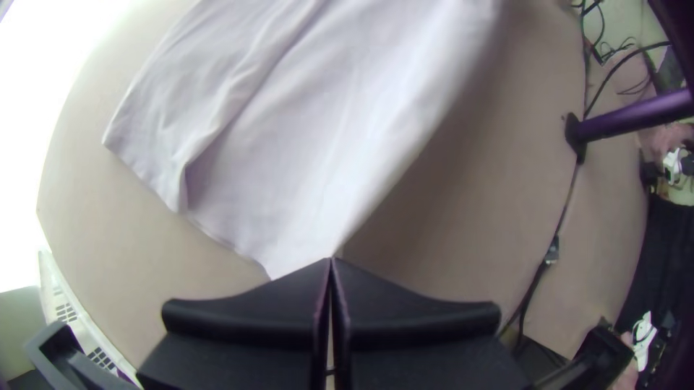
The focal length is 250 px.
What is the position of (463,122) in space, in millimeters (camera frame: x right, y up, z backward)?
(126, 72, -202)

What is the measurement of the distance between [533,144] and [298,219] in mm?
258

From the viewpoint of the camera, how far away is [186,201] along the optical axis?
214 mm

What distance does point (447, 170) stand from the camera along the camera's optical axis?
202 mm

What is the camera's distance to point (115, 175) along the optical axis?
0.221m

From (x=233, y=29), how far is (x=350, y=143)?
19.0 centimetres

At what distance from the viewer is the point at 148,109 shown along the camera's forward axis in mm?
220

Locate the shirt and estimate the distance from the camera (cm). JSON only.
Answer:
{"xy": [311, 180], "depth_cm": 20.8}

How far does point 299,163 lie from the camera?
0.209m

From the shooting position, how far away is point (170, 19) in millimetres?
224

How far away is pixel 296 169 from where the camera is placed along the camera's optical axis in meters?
0.209

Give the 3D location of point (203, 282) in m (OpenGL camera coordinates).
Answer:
(-0.122, -0.080, -0.211)

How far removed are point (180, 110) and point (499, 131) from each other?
328mm

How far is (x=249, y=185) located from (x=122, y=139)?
0.637ft

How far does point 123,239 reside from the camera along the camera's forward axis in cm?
21.8
